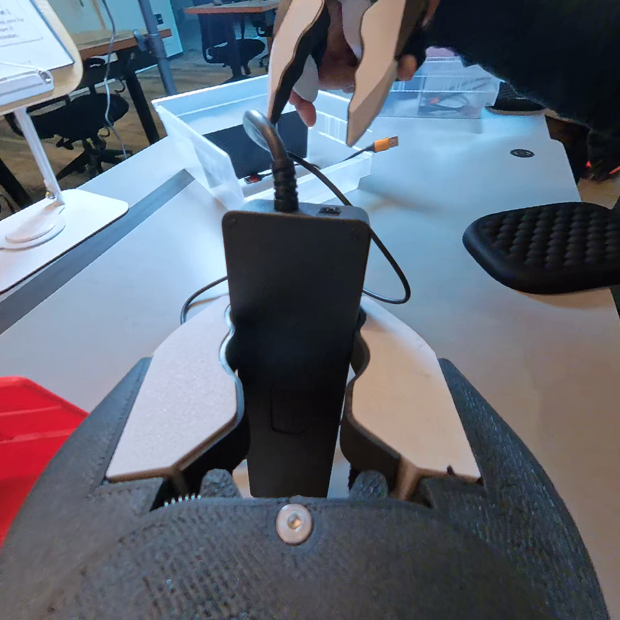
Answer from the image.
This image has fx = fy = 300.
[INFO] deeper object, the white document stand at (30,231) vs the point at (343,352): The white document stand at (30,231).
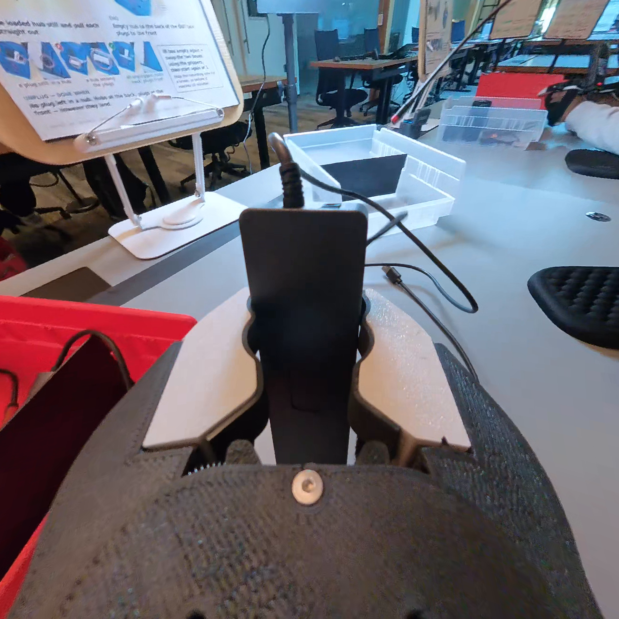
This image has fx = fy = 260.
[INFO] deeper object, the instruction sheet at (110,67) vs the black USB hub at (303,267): The instruction sheet.
